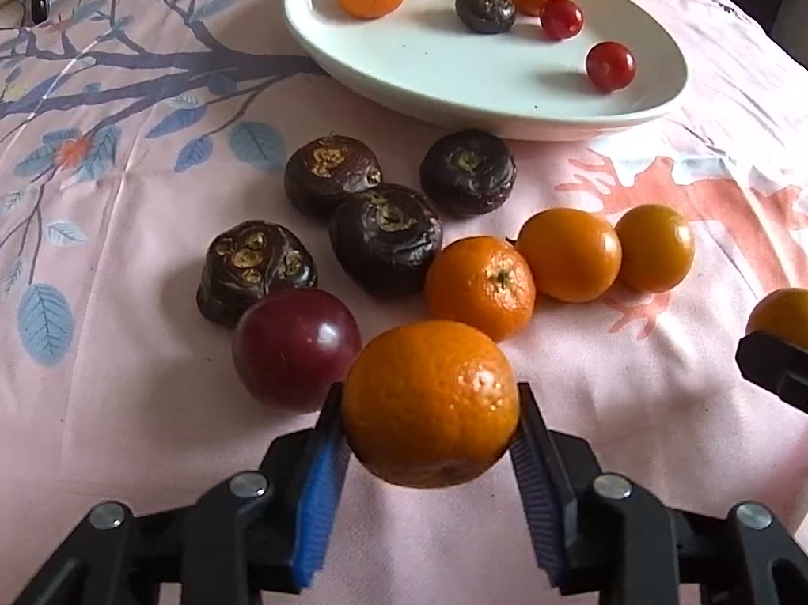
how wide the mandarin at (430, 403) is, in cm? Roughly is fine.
~4 centimeters
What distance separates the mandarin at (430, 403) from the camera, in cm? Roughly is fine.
~9 centimeters
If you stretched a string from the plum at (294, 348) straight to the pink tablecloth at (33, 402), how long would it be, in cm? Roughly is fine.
~11 centimeters
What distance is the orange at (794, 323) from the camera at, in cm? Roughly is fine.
~13 centimeters
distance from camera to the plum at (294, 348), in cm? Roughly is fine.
~13 centimeters
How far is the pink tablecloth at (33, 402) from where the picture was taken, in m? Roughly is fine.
~0.13 meters
